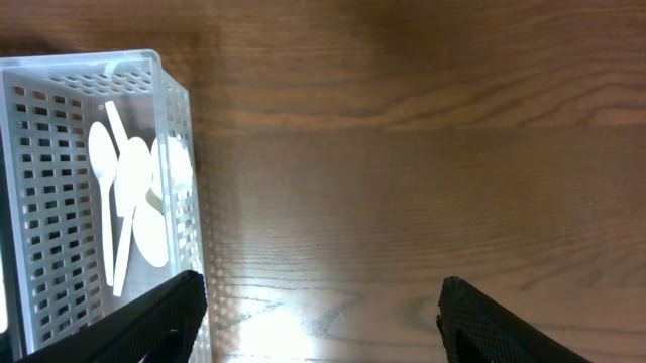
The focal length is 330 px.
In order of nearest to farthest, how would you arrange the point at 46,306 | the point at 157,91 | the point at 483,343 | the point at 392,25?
the point at 483,343, the point at 157,91, the point at 46,306, the point at 392,25

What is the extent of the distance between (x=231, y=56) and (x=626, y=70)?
0.42m

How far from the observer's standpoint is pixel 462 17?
0.34 metres

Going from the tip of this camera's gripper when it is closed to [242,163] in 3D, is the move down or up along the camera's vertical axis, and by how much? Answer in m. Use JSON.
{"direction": "up", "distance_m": 0.052}

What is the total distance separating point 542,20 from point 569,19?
2.9 centimetres

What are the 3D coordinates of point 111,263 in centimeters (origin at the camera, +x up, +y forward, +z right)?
(-8.6, 33.5, -21.5)

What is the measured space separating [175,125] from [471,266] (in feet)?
1.09

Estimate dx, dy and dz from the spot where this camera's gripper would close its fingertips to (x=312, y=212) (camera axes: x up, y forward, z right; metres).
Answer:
(0.001, 0.252, -0.008)

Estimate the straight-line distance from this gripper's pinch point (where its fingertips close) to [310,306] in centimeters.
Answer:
27.7

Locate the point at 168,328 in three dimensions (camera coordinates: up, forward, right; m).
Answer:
(-0.035, 0.076, -0.035)

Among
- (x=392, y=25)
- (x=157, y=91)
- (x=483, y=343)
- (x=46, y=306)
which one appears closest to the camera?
(x=483, y=343)

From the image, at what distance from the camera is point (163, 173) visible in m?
0.25

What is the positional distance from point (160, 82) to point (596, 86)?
42.9 centimetres

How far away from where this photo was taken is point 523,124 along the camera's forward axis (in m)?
0.35

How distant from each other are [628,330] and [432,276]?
22.9 centimetres

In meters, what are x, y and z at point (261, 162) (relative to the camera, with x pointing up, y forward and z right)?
(0.018, 0.343, -0.061)

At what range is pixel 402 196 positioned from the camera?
348 mm

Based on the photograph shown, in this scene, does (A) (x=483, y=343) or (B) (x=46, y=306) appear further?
(B) (x=46, y=306)

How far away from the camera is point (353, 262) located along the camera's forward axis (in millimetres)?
351

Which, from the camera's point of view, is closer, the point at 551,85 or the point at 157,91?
the point at 157,91

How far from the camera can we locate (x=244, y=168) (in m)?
0.34

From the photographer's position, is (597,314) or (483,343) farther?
(597,314)

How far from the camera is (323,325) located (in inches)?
13.94

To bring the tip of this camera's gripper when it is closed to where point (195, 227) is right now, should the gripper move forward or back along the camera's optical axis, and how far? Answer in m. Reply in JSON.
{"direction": "forward", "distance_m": 0.231}

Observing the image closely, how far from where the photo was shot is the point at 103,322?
0.06m

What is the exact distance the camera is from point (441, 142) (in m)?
0.35

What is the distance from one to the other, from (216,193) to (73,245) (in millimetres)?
141
